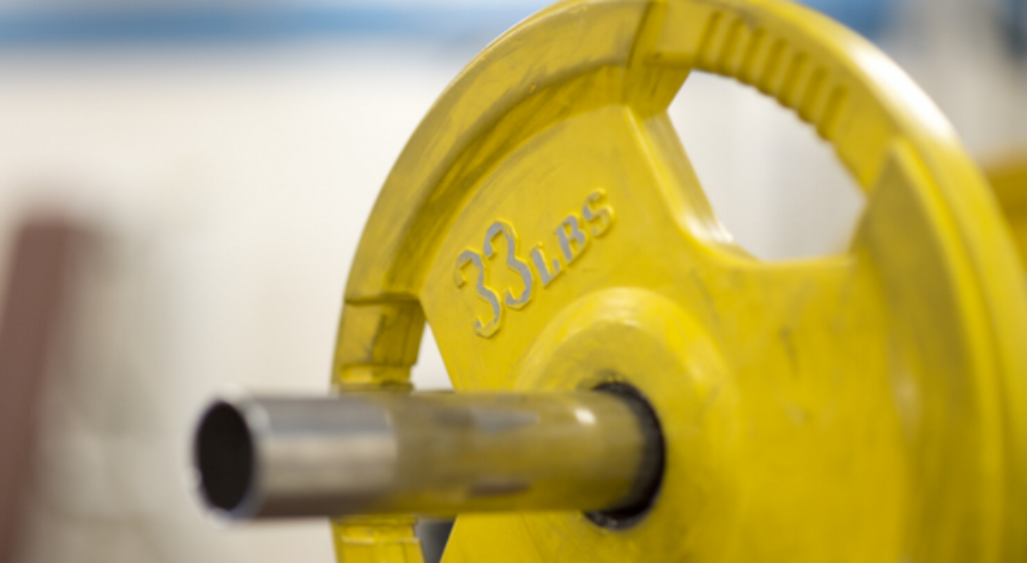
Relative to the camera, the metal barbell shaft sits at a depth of 600 millimeters.
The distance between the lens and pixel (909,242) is 554 millimeters.
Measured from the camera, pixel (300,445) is 566 millimeters away.
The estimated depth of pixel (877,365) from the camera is 567 millimeters.
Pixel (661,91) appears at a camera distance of 691 millimeters.
